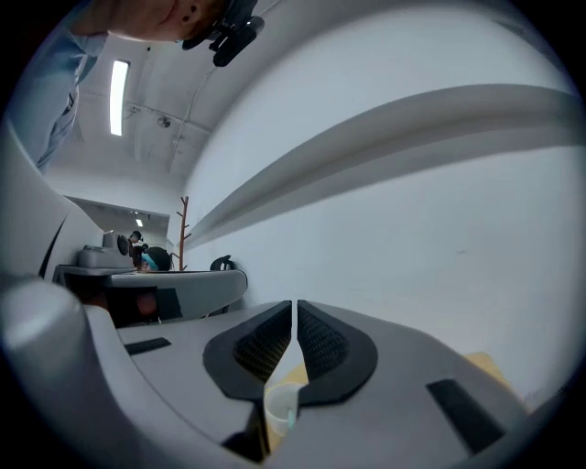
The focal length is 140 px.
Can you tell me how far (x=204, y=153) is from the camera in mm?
1692

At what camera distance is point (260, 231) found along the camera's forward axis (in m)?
0.807

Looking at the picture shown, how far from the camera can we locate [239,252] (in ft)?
3.051

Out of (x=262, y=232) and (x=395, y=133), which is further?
(x=262, y=232)

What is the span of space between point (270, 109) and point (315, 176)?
1.797 feet

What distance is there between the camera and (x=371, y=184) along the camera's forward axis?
452mm

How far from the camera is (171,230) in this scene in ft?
8.181

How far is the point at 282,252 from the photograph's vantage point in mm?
676

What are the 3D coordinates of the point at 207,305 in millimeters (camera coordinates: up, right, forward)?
(-49, -58, 78)

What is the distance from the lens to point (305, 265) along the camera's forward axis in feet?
1.911

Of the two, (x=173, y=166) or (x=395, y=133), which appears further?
(x=173, y=166)

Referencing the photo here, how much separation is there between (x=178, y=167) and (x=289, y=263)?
3.549 m

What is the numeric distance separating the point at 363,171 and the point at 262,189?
0.530m

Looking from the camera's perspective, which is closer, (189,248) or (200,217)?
(200,217)

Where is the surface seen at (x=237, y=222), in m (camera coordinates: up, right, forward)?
(0.080, -0.427, 0.999)

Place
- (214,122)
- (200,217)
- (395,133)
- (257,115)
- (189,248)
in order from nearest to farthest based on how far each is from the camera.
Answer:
(395,133), (257,115), (200,217), (214,122), (189,248)

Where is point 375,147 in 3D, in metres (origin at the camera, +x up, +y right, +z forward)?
(0.338, 0.321, 0.446)

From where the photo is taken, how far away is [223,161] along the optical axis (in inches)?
38.43

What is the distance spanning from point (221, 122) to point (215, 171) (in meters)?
1.157

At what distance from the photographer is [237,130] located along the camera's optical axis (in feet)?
3.090

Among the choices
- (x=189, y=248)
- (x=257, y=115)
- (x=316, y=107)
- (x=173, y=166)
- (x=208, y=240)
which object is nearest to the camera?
(x=316, y=107)

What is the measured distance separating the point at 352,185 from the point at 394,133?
262mm

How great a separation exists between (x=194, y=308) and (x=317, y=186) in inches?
24.07
